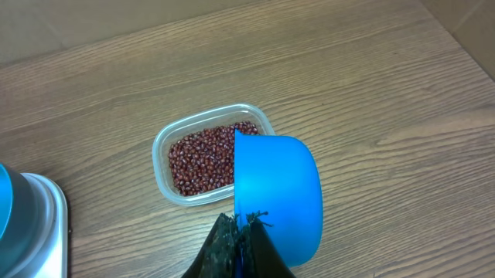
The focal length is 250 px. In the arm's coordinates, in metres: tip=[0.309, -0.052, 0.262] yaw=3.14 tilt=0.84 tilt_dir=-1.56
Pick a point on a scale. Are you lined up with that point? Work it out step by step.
Scale: at (42, 262)
Where the gripper would land, going straight down: (248, 242)
Gap right in the image ~ -0.263 m
Gap up in the image ~ -0.025 m
Image right, in the arm's axes = (cos(yaw), sin(yaw)) = (cos(3.14), sin(3.14)) = (-1.000, 0.002)
Image up, in the arm's axes = (-sin(yaw), cos(yaw)) = (-0.002, -1.000)
Move = gap right * image right + gap up * image up = -0.263 * (-1.000, 0.002) + (-0.025) * (-0.002, -1.000) = (0.263, 0.024) m
Goal = tip + move = (0.309, -0.052) + (0.263, 0.024) = (0.572, -0.028) m
Length of the move = sqrt(0.263**2 + 0.024**2) = 0.264 m
Lined up (within 0.02 m)? 0.264 >= 0.02, so no
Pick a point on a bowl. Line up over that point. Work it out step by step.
Bowl: at (226, 115)
Where the gripper would land, going straight down: (248, 242)
Gap right in the image ~ -0.030 m
Gap up in the image ~ 0.166 m
Image right, in the arm's axes = (cos(yaw), sin(yaw)) = (cos(3.14), sin(3.14)) = (-1.000, 0.002)
Image up, in the arm's axes = (-sin(yaw), cos(yaw)) = (-0.002, -1.000)
Move = gap right * image right + gap up * image up = -0.030 * (-1.000, 0.002) + 0.166 * (-0.002, -1.000) = (0.030, -0.166) m
Goal = tip + move = (0.309, -0.052) + (0.030, -0.166) = (0.339, -0.218) m
Length of the move = sqrt(0.030**2 + (-0.166)**2) = 0.169 m
Lined up to begin with (within 0.02 m)? 0.169 >= 0.02, so no
